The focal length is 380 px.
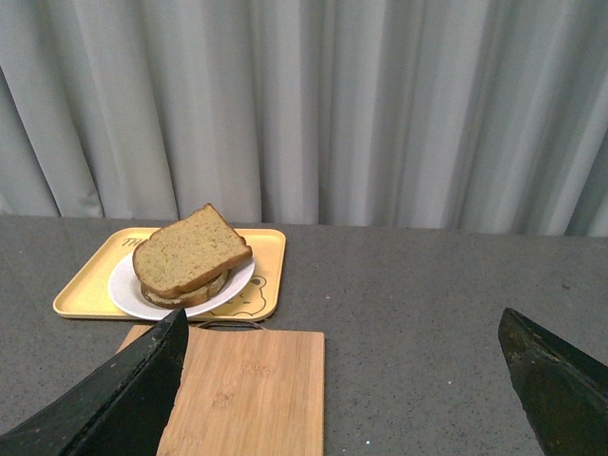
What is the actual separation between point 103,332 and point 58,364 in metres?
0.060

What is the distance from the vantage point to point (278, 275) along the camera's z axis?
1.885 feet

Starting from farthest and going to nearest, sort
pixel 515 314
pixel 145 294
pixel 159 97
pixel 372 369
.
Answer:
1. pixel 159 97
2. pixel 145 294
3. pixel 372 369
4. pixel 515 314

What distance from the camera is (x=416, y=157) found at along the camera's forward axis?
2.253 ft

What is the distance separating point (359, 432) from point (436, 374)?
11.7 centimetres

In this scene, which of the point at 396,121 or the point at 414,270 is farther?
the point at 396,121

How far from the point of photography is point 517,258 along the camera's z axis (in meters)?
0.627

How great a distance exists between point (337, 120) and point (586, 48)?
1.288ft

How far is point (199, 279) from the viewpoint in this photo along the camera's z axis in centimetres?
48.4

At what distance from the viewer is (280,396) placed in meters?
0.377

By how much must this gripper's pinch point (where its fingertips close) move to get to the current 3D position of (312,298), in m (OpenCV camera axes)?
(0.003, 0.072, 0.440)

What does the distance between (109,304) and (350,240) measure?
396 mm

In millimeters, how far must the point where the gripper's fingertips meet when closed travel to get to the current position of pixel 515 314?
46

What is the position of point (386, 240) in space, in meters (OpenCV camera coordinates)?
(0.146, 0.015, 0.680)

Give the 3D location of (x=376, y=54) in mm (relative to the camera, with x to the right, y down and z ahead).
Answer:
(112, -276, 584)

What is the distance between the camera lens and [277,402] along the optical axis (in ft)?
1.219

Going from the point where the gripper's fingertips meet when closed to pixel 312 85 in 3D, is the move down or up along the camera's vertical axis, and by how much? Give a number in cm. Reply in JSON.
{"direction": "up", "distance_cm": 26.4}

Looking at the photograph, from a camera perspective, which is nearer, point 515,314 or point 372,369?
point 515,314

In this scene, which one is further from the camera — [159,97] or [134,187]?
[134,187]

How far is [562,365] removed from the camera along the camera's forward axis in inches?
3.05

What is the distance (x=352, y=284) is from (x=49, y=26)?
62.0 cm

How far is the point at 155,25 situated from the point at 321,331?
523 mm

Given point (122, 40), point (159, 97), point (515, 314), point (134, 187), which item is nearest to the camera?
point (515, 314)

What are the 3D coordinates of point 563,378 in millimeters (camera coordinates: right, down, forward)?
(54, 30, 77)

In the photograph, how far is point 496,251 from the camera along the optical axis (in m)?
0.647

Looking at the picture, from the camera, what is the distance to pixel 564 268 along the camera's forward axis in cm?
60.6

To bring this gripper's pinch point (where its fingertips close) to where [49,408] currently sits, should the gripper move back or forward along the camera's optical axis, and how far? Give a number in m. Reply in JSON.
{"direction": "back", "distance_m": 0.035}
